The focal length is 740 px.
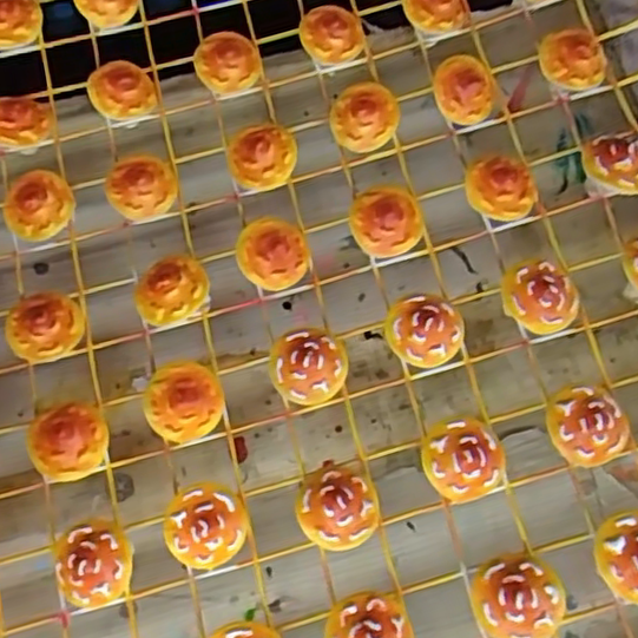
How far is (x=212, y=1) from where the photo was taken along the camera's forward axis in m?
0.233

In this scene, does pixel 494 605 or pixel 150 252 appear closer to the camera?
pixel 494 605

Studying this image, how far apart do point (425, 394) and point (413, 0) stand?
0.116m

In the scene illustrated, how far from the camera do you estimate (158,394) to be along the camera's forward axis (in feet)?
0.610

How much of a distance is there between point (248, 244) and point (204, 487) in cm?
6.4

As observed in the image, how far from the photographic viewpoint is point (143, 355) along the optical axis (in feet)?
0.734

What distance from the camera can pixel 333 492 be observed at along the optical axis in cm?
17.4

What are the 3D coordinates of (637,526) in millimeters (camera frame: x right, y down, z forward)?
(73, 47, 169)

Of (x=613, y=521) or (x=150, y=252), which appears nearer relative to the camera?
(x=613, y=521)

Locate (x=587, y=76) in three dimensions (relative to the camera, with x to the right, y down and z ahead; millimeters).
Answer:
(75, -67, 212)

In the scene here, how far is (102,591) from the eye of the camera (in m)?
0.171

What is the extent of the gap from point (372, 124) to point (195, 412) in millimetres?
94

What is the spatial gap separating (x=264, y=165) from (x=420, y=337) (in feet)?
0.215

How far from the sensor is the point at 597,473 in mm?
220

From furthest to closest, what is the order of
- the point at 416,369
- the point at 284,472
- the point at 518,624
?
the point at 284,472
the point at 416,369
the point at 518,624

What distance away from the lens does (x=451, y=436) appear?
0.179m

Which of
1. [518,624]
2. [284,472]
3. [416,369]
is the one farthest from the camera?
[284,472]

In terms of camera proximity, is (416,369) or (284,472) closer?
(416,369)

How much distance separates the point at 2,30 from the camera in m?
0.221

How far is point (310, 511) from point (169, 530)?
0.034 m

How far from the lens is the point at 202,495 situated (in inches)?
6.97

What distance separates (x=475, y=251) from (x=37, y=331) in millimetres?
131

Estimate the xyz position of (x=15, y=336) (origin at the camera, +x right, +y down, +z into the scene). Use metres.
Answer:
(-0.079, 0.005, 0.192)
